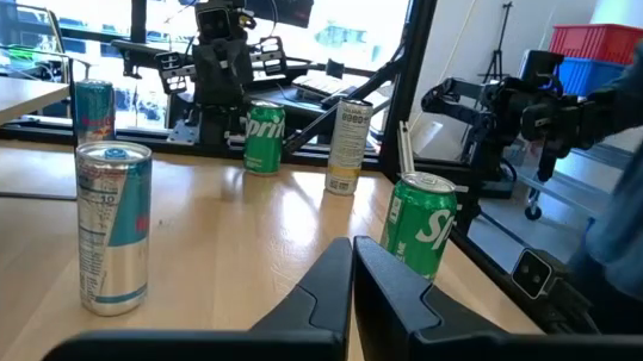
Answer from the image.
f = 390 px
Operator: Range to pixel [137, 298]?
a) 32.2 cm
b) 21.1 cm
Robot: a)
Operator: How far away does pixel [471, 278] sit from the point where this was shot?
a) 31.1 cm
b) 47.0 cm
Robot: b)
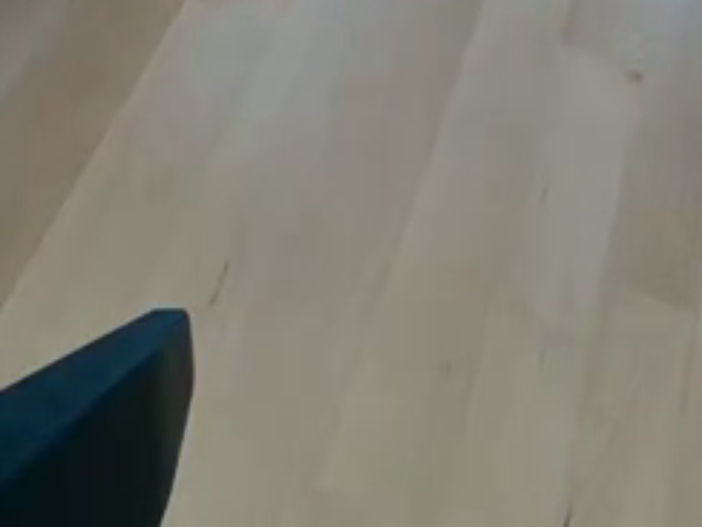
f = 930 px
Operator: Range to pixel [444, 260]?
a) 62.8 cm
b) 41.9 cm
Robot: b)
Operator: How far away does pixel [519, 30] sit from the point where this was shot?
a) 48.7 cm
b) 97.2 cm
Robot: a)
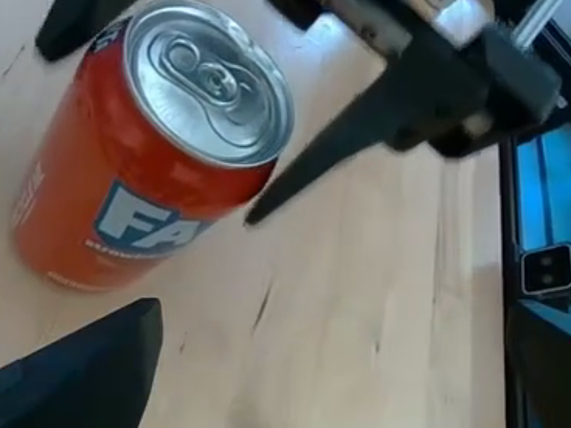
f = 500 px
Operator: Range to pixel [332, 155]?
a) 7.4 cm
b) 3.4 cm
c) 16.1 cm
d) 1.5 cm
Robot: c)
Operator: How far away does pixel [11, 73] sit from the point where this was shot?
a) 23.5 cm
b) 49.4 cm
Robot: a)
